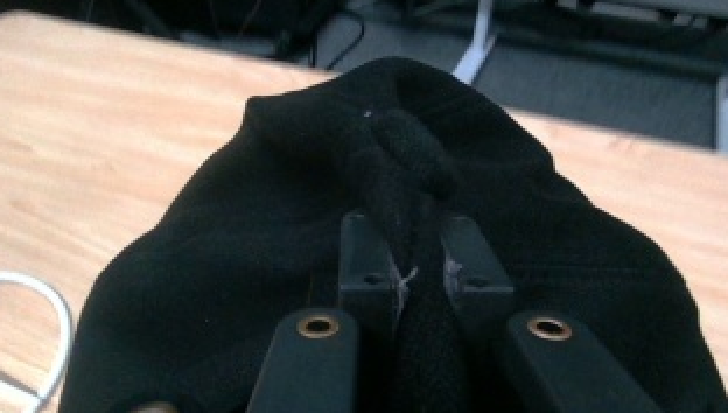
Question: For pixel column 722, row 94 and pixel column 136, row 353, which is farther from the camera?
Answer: pixel column 722, row 94

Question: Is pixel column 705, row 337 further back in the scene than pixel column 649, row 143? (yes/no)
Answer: no

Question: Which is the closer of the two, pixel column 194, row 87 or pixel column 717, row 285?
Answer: pixel column 717, row 285

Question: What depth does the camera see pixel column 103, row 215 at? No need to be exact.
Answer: 36cm

